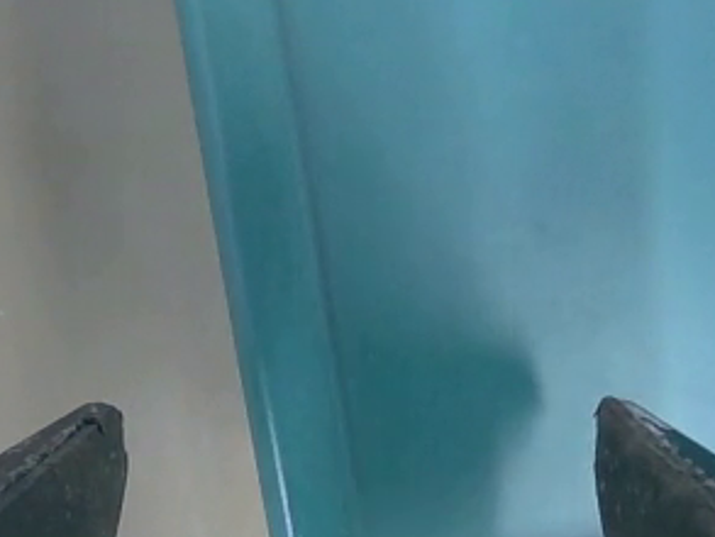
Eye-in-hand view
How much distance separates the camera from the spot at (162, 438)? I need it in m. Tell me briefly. The spot at (162, 438) has a depth from the camera of 0.317 metres.
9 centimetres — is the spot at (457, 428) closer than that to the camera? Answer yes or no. no
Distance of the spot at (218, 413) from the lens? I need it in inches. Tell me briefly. In camera coordinates, the spot at (218, 413) has a depth of 12.5 inches.
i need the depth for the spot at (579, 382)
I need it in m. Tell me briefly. The estimated depth of the spot at (579, 382) from the camera is 0.166 metres.
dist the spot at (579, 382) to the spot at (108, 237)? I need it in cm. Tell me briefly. The 3D distance between the spot at (579, 382) and the spot at (108, 237) comes to 19.2 centimetres.
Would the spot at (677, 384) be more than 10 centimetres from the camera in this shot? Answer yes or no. yes
